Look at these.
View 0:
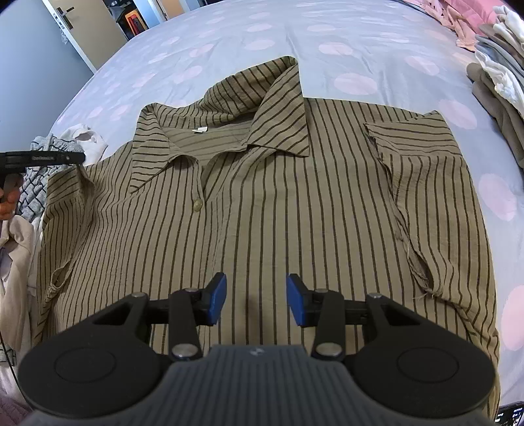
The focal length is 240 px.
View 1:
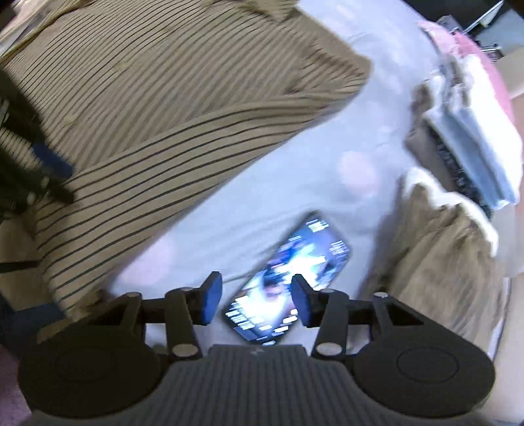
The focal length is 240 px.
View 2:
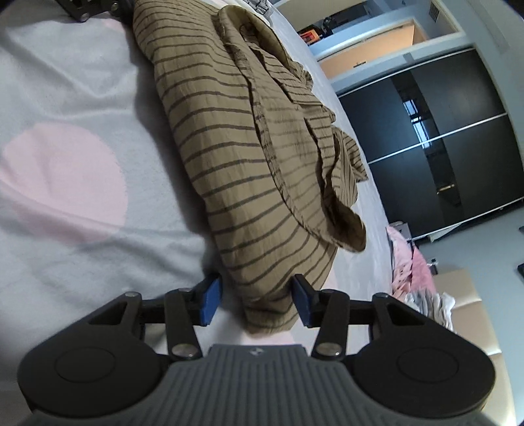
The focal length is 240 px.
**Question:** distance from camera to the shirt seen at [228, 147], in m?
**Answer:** 0.118

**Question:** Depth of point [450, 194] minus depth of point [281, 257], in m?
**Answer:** 1.763

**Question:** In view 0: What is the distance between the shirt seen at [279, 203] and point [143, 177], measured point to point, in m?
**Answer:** 0.196

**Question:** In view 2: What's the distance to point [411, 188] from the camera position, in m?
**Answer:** 2.052

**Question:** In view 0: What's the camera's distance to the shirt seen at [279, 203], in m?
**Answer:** 0.249

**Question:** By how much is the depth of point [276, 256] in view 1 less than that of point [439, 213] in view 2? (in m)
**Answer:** 1.735

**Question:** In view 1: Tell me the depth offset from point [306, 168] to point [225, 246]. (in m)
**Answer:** -0.044

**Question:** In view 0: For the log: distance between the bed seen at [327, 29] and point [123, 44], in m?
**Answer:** 1.973

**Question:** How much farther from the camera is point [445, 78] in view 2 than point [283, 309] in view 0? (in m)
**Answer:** 1.328

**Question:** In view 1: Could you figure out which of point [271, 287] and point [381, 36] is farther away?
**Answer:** point [381, 36]

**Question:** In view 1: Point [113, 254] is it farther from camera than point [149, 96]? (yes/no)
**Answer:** No.

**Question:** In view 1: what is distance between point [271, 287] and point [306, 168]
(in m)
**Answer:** 0.152

